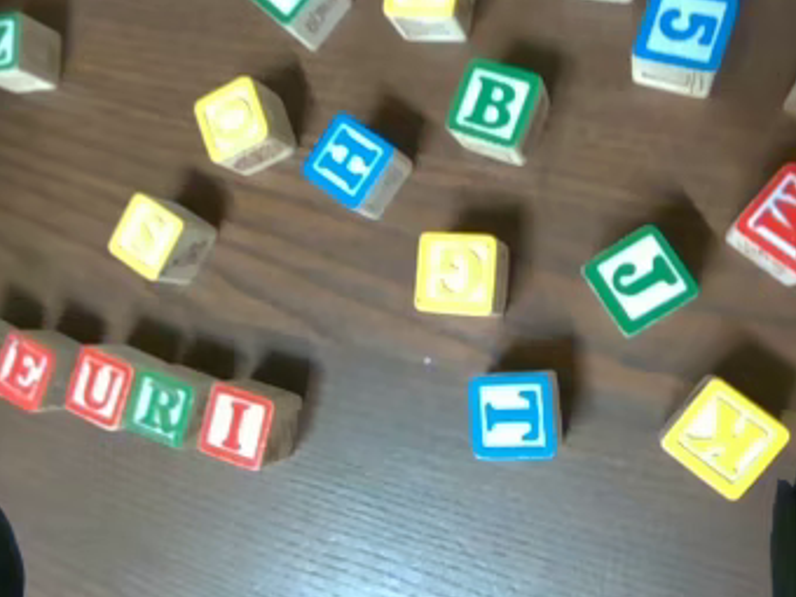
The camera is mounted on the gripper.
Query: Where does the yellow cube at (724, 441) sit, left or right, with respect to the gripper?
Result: Right.
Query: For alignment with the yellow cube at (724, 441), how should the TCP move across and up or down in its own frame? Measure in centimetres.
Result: Right 11.6 centimeters, then down 8.8 centimeters.
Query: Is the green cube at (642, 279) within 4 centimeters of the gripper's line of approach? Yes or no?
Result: No.
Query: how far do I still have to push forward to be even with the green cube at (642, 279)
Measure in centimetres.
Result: 17.0 centimeters.
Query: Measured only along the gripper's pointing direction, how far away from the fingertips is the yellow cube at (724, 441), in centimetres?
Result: 13.6 centimeters.
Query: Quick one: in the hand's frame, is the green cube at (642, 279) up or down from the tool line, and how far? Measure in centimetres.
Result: Down 4.5 centimeters.
